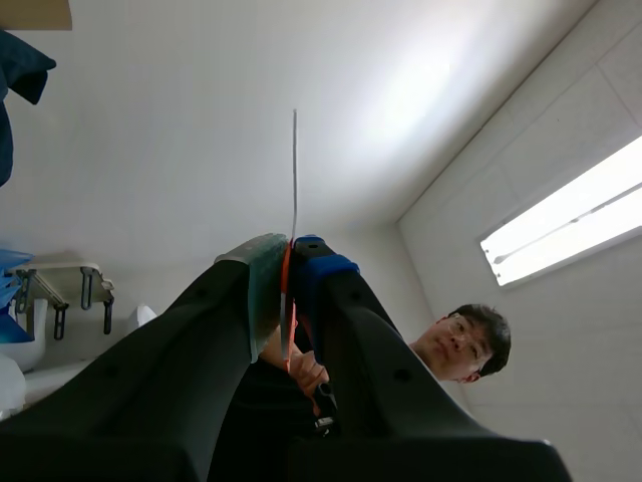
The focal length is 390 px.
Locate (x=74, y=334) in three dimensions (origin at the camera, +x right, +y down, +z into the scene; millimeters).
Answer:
(-1465, 555, 2248)

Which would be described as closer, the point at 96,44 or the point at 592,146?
the point at 96,44

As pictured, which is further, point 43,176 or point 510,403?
point 510,403

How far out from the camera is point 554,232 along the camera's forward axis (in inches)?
63.85

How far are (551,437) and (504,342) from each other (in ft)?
5.073

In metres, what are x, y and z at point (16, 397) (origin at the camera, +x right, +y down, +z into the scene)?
(-1.421, 0.722, 1.768)

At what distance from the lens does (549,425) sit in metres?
1.950

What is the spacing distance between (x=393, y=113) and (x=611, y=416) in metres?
1.529

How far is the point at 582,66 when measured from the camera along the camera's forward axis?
53.26 inches

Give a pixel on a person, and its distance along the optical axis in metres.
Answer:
(463, 346), 0.852 metres

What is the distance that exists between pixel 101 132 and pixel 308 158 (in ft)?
2.623

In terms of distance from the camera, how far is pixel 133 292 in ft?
7.955

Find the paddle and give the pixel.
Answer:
(293, 171)

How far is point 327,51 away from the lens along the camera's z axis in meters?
1.179

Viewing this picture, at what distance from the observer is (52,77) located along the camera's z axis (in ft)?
3.337

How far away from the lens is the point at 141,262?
226.6 cm

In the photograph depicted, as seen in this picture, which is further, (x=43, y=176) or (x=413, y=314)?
(x=413, y=314)

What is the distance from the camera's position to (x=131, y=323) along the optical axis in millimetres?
2055

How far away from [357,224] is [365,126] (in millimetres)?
1137
